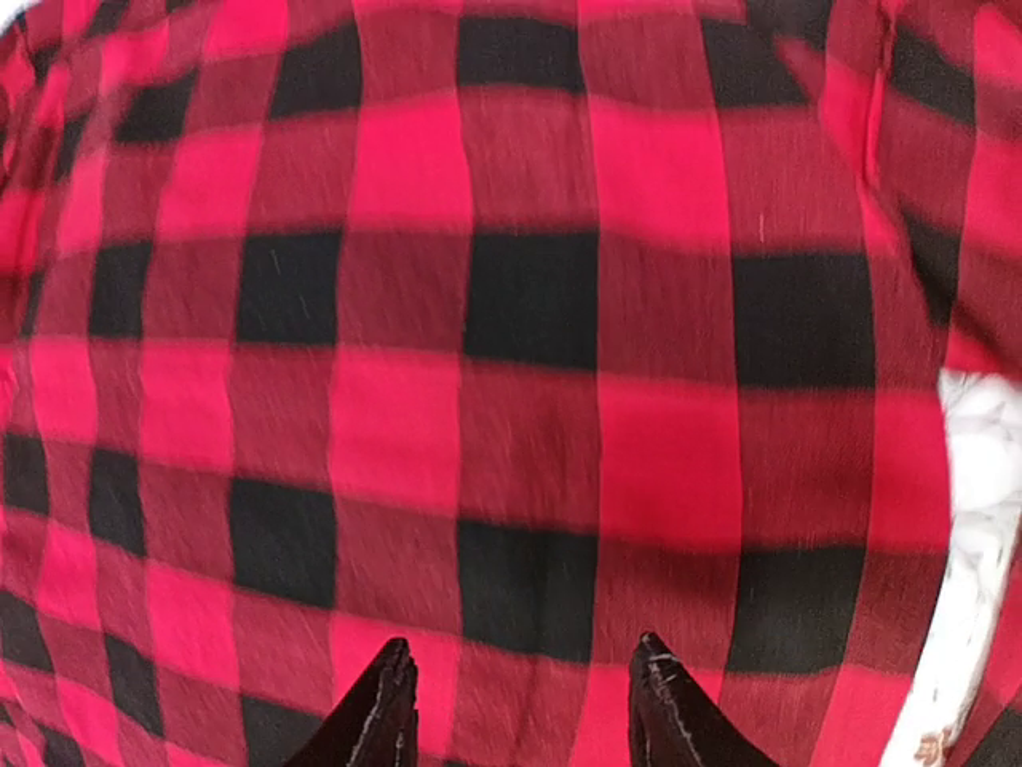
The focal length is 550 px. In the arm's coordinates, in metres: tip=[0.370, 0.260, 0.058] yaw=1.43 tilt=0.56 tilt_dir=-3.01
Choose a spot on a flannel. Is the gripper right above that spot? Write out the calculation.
Flannel: at (505, 334)
Going straight down, the gripper lands at: (547, 592)
Error right in the picture: about -0.011 m
Error up in the picture: about 0.068 m
Picture right, in the arm's axes = (cos(yaw), sin(yaw)) = (cos(1.43), sin(1.43)) = (0.140, 0.990)
Picture up, in the arm's axes = (-sin(yaw), cos(yaw)) = (-0.990, 0.140)
Move = error right * picture right + error up * picture up = -0.011 * (0.140, 0.990) + 0.068 * (-0.990, 0.140) = (-0.069, -0.001) m
New position = tip + move = (0.370, 0.260) + (-0.069, -0.001) = (0.301, 0.259) m
Length of the move = sqrt((-0.069)^2 + (-0.001)^2) = 0.069 m
Lined up (within 0.02 m)? 0.069 >= 0.02, so no
